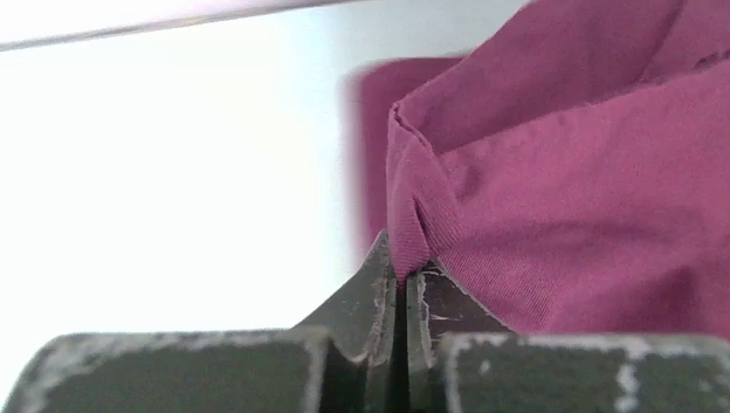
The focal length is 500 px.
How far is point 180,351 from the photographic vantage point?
0.114ft

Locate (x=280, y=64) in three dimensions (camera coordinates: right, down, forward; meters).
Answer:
(-0.053, -0.089, 0.317)

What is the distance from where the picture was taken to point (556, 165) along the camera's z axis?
0.550 feet

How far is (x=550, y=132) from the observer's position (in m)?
0.16

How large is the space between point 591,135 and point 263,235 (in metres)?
0.19

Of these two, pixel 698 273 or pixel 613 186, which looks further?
pixel 698 273

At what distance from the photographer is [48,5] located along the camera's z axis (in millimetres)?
290

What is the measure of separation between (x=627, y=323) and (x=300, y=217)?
0.18m

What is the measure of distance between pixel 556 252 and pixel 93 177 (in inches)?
10.54

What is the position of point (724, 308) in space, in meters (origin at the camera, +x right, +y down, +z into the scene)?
(0.173, 0.049, 0.228)

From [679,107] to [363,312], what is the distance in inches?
6.09

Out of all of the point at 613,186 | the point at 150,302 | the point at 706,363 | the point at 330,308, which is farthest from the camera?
the point at 150,302

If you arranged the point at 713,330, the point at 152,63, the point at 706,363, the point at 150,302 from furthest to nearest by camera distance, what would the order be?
the point at 152,63 → the point at 150,302 → the point at 713,330 → the point at 706,363

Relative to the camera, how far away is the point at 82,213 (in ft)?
1.01

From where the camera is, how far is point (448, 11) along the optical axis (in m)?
0.32

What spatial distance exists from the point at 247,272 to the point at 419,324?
0.23 m

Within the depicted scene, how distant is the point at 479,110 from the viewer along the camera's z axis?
0.19 meters

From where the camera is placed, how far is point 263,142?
1.016 feet

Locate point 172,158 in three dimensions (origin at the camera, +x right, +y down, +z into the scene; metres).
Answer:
(-0.114, -0.029, 0.310)

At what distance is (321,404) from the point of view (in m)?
0.04

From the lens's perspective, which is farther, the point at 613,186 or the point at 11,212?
the point at 11,212

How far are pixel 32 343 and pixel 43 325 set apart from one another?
0.01 metres

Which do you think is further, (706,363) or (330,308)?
(330,308)
